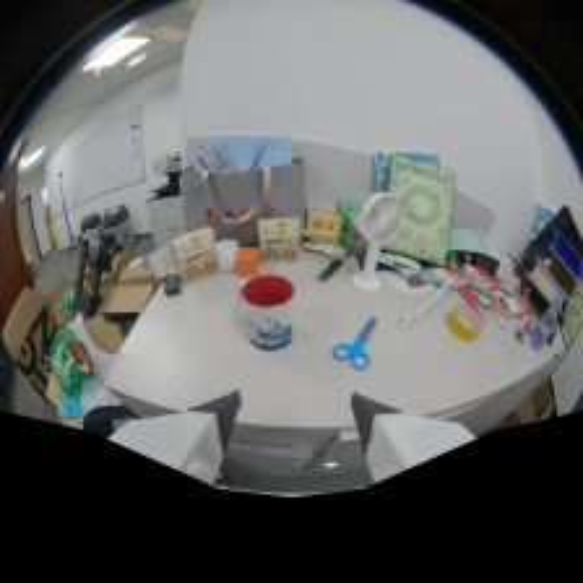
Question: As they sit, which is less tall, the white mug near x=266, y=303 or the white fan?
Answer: the white mug

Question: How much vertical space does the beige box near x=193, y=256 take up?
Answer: 0.107 m

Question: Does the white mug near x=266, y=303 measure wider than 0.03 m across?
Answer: yes

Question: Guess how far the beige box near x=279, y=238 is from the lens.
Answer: 0.533 m

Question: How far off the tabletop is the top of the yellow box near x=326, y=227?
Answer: 0.102 m

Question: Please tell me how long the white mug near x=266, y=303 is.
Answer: 0.118 m

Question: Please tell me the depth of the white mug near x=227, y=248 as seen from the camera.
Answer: 0.520 m

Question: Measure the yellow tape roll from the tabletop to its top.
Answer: 0.039 m

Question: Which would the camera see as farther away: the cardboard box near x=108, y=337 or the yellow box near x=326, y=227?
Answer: the cardboard box

